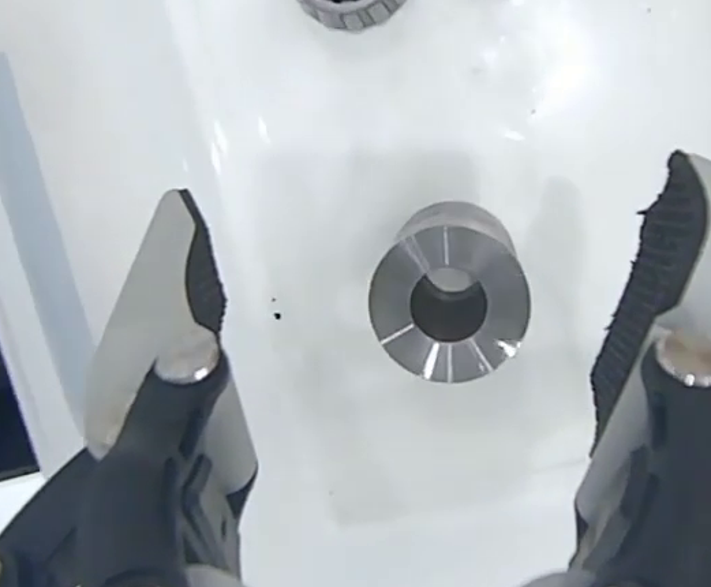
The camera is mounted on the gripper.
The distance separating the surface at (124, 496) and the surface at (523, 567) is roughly 17.4 cm.
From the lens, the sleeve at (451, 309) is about 15.1 cm away.
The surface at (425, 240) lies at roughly 14.9 cm from the camera.
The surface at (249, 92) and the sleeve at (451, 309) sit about 9.6 cm from each other.
